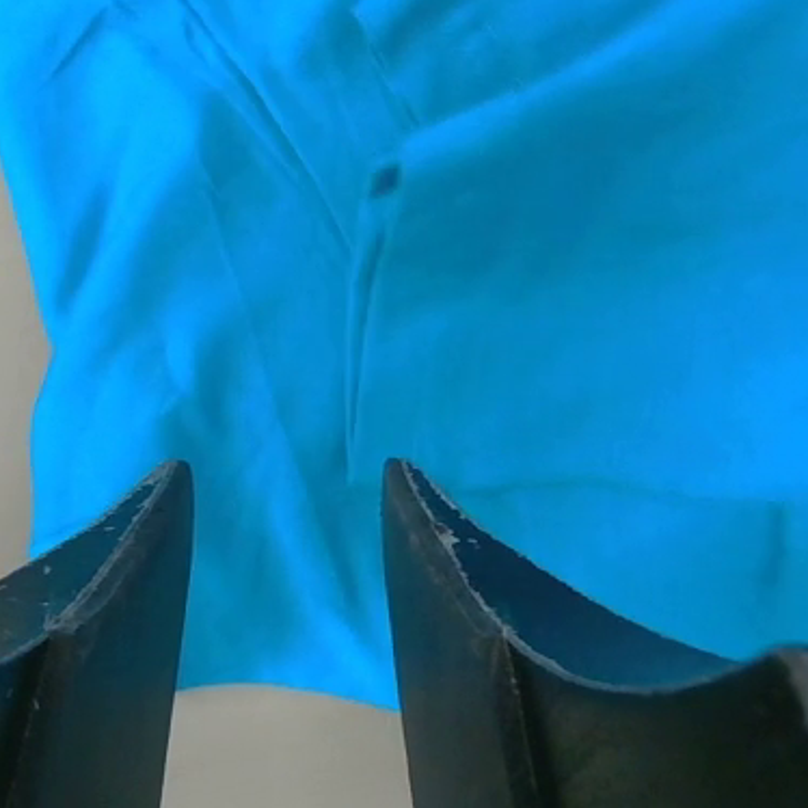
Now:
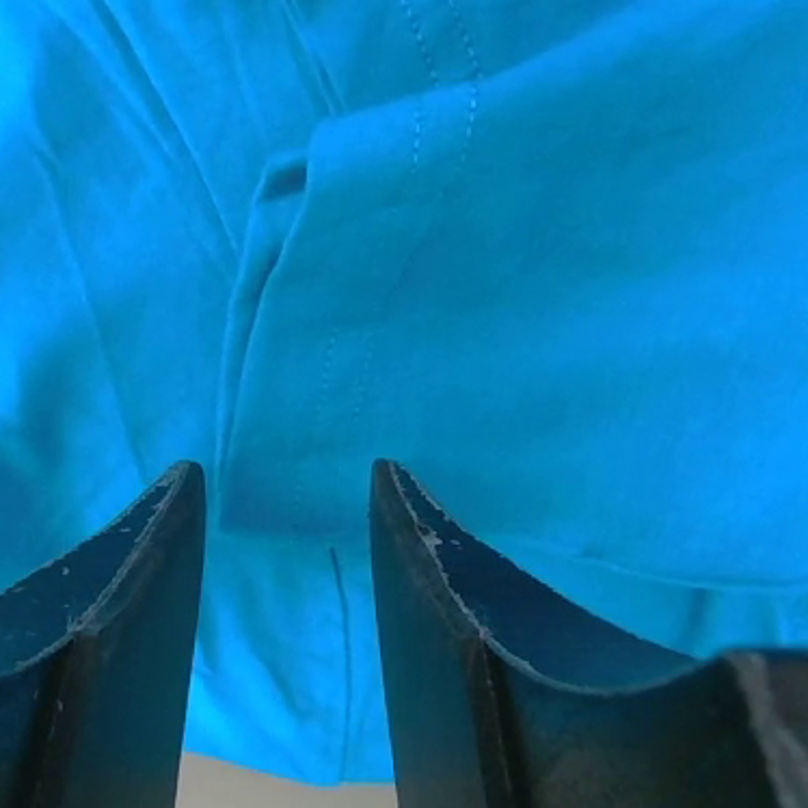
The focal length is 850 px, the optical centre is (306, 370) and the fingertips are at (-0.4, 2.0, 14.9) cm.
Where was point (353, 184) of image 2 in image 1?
[434, 178]
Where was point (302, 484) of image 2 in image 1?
[417, 434]
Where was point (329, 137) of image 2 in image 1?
[414, 145]
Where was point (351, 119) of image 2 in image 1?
[428, 131]
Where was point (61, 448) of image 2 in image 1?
[226, 416]
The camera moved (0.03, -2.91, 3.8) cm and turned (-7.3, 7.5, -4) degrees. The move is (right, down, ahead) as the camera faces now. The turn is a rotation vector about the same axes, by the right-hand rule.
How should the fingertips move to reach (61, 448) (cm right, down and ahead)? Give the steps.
Same point in image 1: (226, 416)
Lens distortion: small
With the camera's turn undone = (226, 416) rotated by (7.3, -7.5, 4) degrees = (112, 298)
Disparity in y = 298 - 448 = -150 px
Pixels from centre = 298 - 370 = -72 px
Depth = (focal length * move down - pixels from centre * move ahead) / disparity = (850 * (-2.91) - (-72) * 3.8) / (-150) = (-2473.5 - (-273.6)) / (-150) = -2199.9 / (-150) = 14.7 cm
Right of the camera = (x - centre x) * depth / focal length = (61 - 306) * 14.7 / 850 = -4.2 cm
Down from the camera = (y - centre y) * depth / focal length = (448 - 370) * 14.7 / 850 = 1.3 cm
Offset = (right, down, depth) - fingertips = (-4.2, 1.3, 14.7) - (-0.4, 2.0, 14.9) = (-3.8, -0.7, -0.2) cm
Between the fingers? maybe
